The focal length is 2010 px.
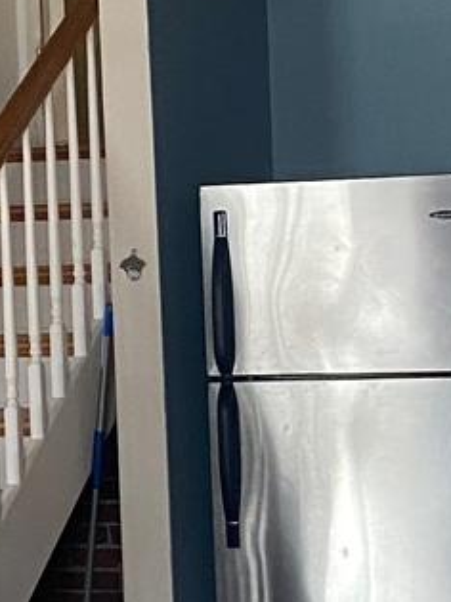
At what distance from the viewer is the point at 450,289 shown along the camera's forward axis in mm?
5098

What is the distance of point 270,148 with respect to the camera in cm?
597

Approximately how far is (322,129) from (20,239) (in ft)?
3.11

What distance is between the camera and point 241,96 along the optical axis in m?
5.77

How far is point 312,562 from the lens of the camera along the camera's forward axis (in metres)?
5.24

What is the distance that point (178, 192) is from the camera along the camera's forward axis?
5314 mm

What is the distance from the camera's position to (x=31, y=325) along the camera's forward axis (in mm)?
5003

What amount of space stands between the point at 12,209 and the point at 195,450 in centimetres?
91

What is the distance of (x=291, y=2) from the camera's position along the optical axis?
19.4ft

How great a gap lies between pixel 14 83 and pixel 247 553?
2017 millimetres

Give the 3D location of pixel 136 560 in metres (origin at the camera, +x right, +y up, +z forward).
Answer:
(-0.23, -0.67, 5.22)

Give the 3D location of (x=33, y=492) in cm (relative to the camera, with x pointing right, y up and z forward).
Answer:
(-47, -47, 497)

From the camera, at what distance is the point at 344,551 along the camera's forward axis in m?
5.20

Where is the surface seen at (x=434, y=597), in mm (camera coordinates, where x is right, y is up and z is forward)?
(531, -751, 5114)

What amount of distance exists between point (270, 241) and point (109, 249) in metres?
0.43

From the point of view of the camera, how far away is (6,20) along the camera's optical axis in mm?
6594

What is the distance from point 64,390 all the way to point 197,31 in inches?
42.1

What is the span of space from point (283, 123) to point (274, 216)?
0.80m
